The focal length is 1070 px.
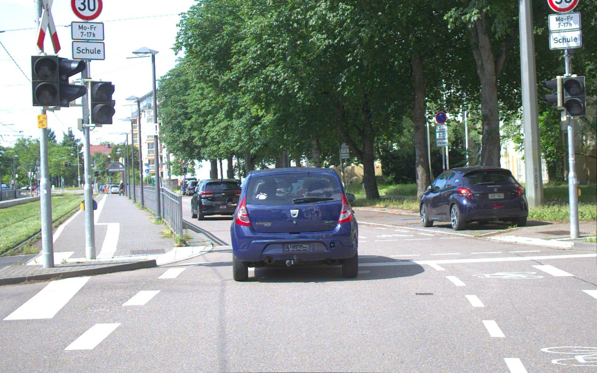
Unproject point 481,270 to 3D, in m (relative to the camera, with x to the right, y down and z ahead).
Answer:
(2.63, 1.25, 15.18)

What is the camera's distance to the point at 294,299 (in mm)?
12328

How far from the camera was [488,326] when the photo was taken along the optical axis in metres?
10.3

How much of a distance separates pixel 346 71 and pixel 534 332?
31.5 metres

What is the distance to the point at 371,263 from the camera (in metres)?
16.7

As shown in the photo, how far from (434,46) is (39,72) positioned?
79.9 feet

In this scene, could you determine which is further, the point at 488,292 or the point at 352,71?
the point at 352,71

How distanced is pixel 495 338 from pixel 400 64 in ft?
109

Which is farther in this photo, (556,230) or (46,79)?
(556,230)

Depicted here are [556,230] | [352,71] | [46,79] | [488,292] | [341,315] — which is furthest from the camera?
[352,71]

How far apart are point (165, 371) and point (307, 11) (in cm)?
2468

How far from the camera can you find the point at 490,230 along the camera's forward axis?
2429 cm

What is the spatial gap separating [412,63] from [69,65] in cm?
2135

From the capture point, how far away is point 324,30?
130 ft

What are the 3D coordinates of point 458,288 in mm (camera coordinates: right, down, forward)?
(2009, 1306, 13219)

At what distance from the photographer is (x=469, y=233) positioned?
2352cm

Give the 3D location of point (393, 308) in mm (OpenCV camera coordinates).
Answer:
(1038, 1337, 11380)

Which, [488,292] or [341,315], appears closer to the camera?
[341,315]

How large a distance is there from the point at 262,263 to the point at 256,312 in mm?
2274

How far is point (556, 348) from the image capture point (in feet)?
29.3

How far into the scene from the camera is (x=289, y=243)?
44.6 feet

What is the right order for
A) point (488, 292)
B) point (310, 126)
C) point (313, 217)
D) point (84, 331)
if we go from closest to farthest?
point (84, 331) < point (488, 292) < point (313, 217) < point (310, 126)

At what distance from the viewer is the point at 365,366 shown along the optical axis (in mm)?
8248
